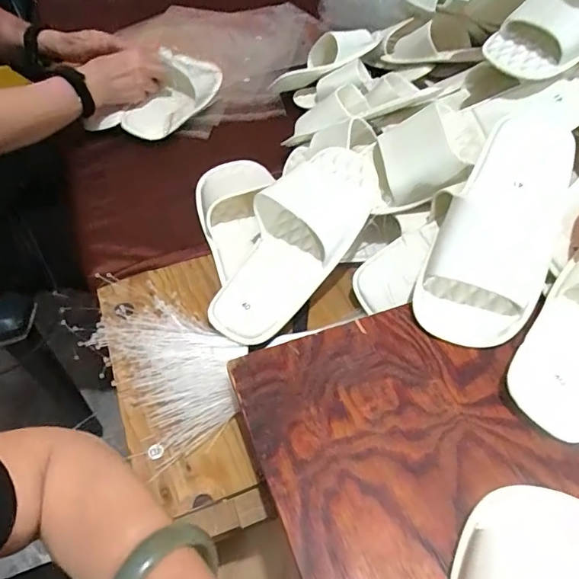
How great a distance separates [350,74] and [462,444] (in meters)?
0.621

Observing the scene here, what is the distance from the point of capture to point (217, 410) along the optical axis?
1.374ft

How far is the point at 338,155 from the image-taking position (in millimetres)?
554

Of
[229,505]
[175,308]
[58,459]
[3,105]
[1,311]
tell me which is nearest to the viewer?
[58,459]

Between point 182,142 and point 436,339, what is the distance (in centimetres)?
53.0

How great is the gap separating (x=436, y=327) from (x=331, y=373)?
0.110 meters

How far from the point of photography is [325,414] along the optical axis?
37.7cm

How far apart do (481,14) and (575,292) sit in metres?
0.437

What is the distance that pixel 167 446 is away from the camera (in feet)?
1.321

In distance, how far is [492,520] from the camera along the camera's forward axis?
30.3 centimetres

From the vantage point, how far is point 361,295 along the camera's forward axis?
51.2 centimetres

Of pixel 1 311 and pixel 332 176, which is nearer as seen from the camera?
pixel 332 176

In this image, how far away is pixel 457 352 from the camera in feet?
1.372

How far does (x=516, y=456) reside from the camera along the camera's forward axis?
35.4 cm

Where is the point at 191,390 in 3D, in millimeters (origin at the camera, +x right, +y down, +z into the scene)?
(-89, 92, 425)

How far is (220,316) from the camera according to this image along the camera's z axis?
0.484 m

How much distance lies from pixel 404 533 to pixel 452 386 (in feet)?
0.419

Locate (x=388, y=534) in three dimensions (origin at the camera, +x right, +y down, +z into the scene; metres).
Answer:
(0.067, 0.167, 0.318)

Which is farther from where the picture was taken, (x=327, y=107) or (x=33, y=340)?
(x=33, y=340)

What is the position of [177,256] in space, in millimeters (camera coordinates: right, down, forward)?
(-134, -40, 561)

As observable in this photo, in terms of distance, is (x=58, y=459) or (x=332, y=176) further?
(x=332, y=176)

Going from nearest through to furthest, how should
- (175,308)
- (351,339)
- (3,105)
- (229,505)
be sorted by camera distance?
(229,505), (351,339), (175,308), (3,105)

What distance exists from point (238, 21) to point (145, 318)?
851mm
